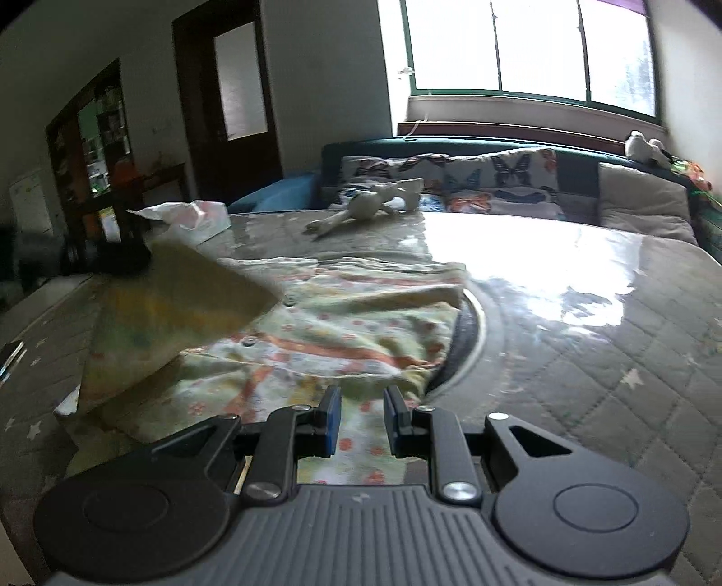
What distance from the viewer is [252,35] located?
176.5cm

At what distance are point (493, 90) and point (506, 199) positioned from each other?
1.259 metres

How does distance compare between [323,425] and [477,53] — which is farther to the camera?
[477,53]

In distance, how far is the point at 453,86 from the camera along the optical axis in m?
2.044

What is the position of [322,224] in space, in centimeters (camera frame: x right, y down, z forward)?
(-6.3, -14.2, 52.6)

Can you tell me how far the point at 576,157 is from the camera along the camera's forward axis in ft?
4.358

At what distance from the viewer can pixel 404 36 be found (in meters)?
1.897

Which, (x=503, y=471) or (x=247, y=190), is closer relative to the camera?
(x=503, y=471)

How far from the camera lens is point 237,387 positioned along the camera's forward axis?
21.8 centimetres

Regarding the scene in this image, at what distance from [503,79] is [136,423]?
9.062 feet

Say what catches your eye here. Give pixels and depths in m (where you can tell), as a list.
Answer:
- quilted grey table (609, 361): 0.214 m
- tissue pack (194, 217): 0.548 m
- phone (9, 356)
- white soft toy (370, 205): 0.536 m
- lifted sleeve (181, 307)

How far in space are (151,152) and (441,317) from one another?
313.3cm

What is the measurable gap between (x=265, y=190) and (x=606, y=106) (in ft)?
8.210

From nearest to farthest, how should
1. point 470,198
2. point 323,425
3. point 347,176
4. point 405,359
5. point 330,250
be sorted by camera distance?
1. point 323,425
2. point 405,359
3. point 330,250
4. point 470,198
5. point 347,176

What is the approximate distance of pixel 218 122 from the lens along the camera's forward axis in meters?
2.277

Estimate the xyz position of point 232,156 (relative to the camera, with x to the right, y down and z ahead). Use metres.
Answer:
(-1.039, -1.259, 2.353)

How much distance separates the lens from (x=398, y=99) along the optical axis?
1.825 m

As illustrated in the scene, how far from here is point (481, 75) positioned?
6.309ft
